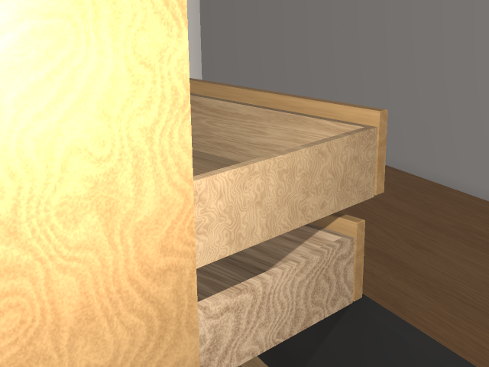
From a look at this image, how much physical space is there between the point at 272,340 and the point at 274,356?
0.791 ft

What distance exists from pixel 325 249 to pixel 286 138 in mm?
132

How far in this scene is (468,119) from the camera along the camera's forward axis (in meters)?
3.44

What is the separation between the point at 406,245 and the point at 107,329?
259.9cm

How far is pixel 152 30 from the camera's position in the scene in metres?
0.40

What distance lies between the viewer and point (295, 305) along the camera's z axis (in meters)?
0.59

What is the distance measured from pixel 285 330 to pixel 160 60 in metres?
0.27

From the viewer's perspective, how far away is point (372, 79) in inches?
157.64

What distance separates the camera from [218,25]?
5.45 m

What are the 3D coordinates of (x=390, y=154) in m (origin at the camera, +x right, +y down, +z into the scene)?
(0.804, -0.163, 3.978)

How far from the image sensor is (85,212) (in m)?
0.40

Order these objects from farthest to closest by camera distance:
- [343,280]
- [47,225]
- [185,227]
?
[343,280]
[185,227]
[47,225]

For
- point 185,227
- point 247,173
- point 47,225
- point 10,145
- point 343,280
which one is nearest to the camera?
point 10,145

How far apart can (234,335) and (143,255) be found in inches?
5.71

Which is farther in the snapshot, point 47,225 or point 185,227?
point 185,227

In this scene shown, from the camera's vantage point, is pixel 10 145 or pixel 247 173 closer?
pixel 10 145

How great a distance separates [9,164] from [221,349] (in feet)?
0.81

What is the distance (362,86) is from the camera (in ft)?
13.41

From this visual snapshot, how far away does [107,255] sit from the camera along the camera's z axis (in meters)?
0.41

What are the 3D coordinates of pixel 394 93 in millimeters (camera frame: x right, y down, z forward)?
(806, -482, 3865)

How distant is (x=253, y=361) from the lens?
30.17 inches

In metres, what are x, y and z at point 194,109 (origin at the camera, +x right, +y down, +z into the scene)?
(-0.054, -0.080, 0.779)
